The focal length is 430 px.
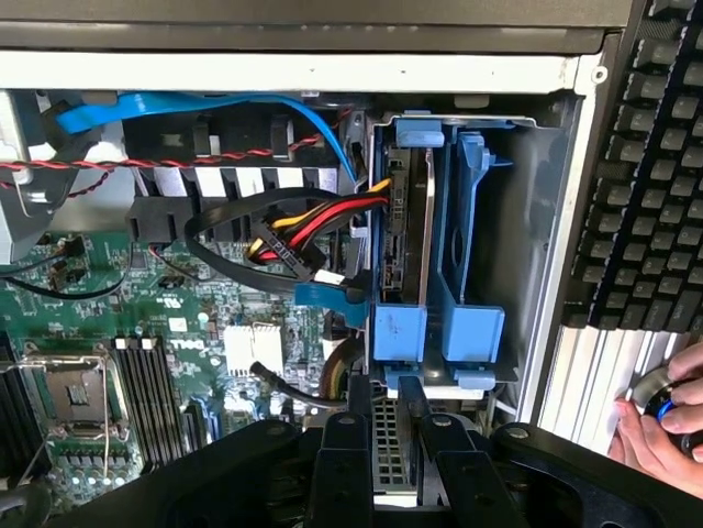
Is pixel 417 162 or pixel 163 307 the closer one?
pixel 417 162

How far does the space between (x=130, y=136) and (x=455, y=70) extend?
15.9cm

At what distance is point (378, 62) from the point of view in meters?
0.134

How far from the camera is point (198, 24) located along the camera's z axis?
13.0cm

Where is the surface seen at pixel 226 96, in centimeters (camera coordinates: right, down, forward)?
(-4.6, -6.4, 15.9)

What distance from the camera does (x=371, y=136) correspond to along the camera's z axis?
156 mm

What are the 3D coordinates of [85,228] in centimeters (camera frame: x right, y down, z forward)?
(-20.0, -3.0, 32.2)

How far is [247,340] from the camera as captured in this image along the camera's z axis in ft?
1.124

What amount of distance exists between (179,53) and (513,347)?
0.575ft

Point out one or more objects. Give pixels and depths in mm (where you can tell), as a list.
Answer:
- blue flat data cable (160, 103)
- green motherboard (99, 329): 347 mm
- black keyboard (647, 165): 287 mm
- empty blue carrier (473, 333): 188 mm

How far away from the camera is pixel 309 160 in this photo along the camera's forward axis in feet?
0.700

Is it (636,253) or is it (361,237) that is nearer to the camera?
(361,237)

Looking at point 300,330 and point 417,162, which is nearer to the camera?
point 417,162

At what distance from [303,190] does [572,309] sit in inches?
9.42

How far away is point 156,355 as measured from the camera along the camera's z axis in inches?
13.74

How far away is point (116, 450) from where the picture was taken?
392 millimetres

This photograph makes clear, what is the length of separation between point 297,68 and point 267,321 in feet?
0.781

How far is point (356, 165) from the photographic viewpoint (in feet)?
0.700
